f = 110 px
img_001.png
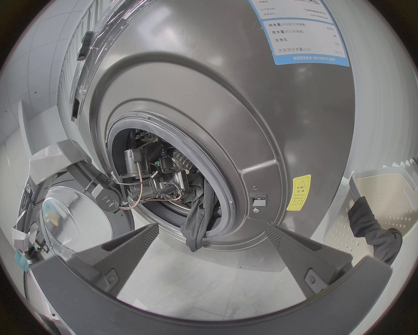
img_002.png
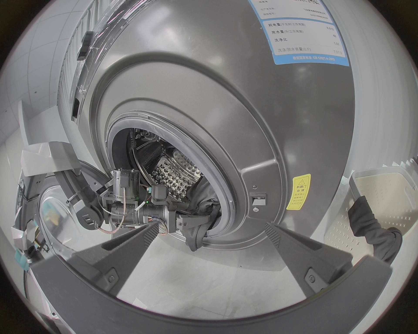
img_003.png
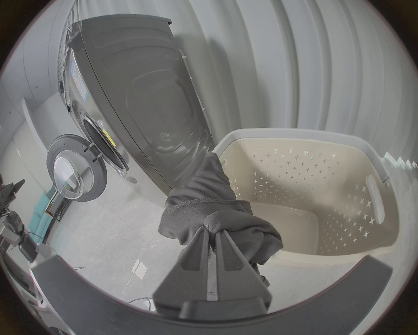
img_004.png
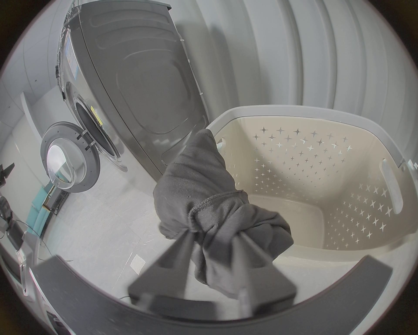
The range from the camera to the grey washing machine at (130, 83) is 0.205 meters.
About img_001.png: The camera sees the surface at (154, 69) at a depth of 0.085 meters.
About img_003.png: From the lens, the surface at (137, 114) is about 0.253 meters away.
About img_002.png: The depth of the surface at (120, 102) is 0.127 meters.
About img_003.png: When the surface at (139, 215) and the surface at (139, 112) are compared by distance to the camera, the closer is the surface at (139, 112).
